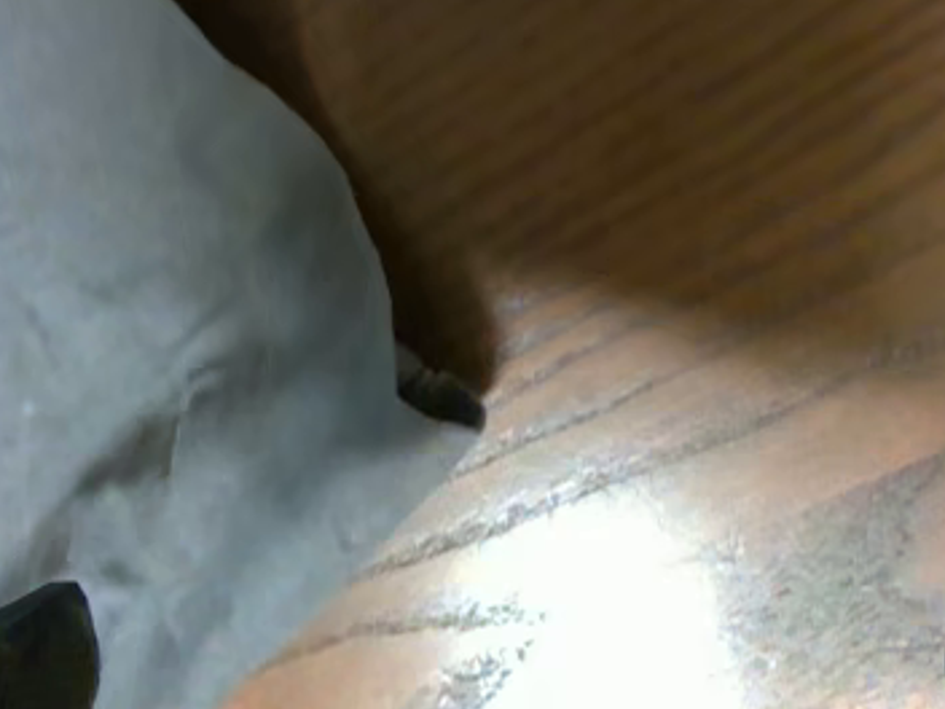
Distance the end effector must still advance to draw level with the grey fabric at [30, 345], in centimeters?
7.6 cm.
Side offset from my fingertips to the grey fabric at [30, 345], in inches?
3.6 in left.
